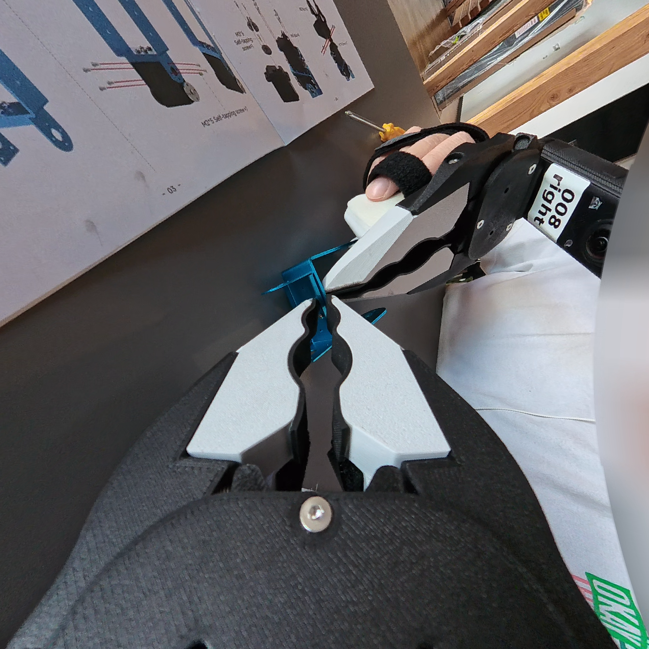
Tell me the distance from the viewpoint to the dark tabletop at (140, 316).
110 millimeters
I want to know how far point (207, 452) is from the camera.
64 millimeters
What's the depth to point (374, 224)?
154 millimeters
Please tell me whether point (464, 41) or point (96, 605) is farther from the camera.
Point (464, 41)
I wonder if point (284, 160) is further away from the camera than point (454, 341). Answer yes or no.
No
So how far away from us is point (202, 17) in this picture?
155 millimeters
